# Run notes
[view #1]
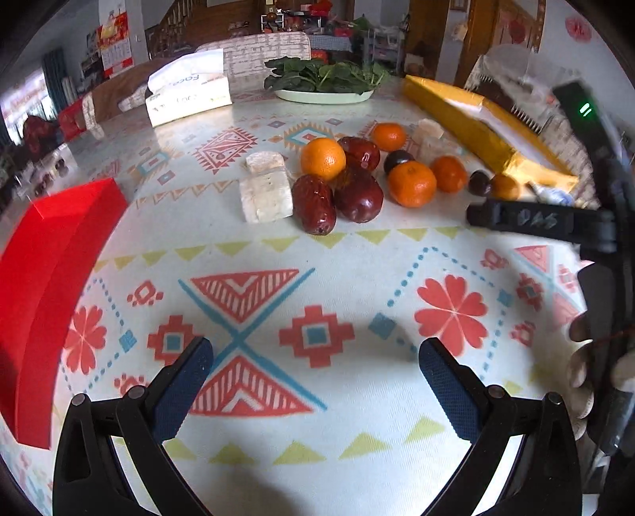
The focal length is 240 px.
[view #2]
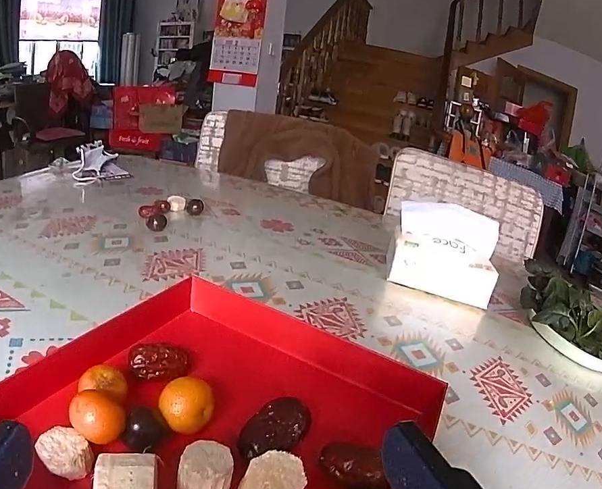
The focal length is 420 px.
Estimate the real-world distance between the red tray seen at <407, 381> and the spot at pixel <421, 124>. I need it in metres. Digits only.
3.433

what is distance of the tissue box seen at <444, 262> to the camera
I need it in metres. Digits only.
0.483

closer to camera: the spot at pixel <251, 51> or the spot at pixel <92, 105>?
spot at pixel <251, 51>

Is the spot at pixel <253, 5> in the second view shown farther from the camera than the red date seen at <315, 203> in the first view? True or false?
true

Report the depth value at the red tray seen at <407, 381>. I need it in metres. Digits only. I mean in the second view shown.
0.291

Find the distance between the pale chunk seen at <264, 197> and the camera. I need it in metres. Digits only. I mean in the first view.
0.137

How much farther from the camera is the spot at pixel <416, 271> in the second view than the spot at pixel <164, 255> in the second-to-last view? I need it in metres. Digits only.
0.347

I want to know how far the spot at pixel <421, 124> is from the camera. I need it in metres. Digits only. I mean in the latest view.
3.382

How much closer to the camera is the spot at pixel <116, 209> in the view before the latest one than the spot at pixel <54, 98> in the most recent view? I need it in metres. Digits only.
2.802

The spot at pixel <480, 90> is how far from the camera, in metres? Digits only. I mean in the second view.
2.833

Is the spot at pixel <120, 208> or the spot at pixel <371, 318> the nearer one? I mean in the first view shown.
spot at pixel <371, 318>

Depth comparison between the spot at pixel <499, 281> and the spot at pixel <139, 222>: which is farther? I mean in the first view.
spot at pixel <139, 222>

